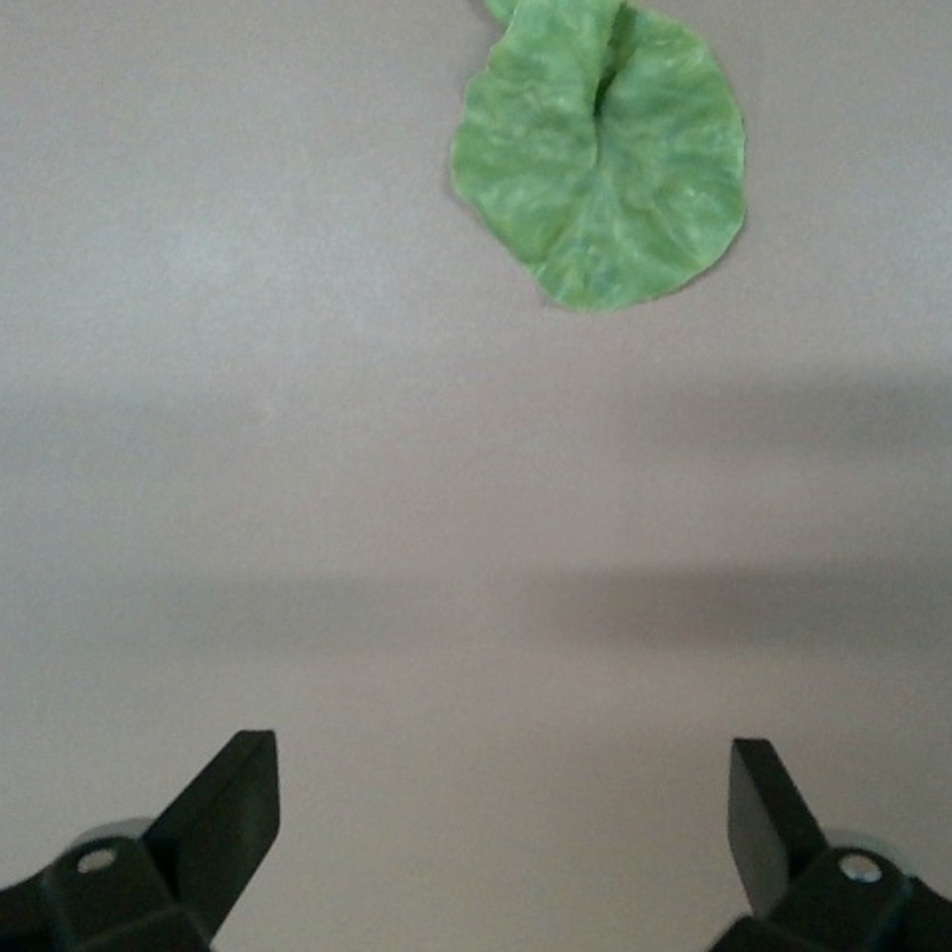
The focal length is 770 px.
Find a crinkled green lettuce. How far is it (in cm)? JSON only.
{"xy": [597, 153], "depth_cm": 29.0}
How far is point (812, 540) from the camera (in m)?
0.321
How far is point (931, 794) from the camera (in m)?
0.341
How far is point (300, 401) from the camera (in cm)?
32.0
